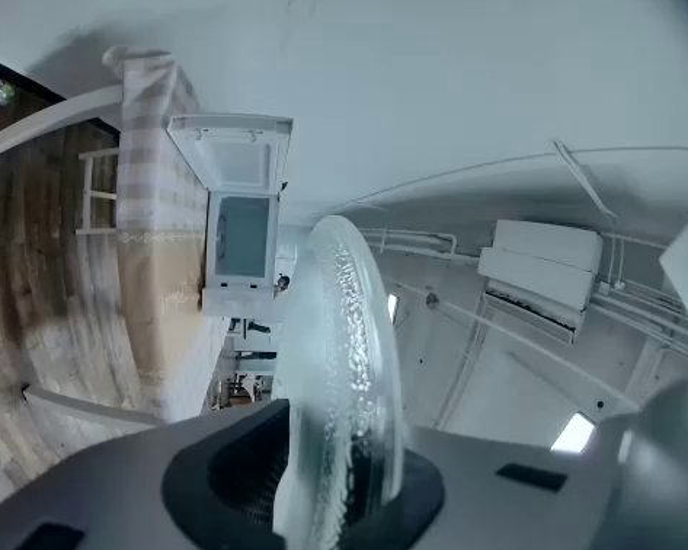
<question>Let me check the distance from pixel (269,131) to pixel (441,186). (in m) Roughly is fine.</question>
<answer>~1.84 meters</answer>
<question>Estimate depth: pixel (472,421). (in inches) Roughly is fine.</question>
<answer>~90 inches</answer>
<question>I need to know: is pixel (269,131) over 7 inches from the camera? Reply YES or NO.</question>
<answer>YES</answer>
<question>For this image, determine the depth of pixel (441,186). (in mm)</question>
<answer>~1841 millimeters</answer>
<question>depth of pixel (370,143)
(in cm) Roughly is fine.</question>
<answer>~120 centimeters</answer>
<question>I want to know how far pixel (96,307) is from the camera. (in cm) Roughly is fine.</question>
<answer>~74 centimeters</answer>
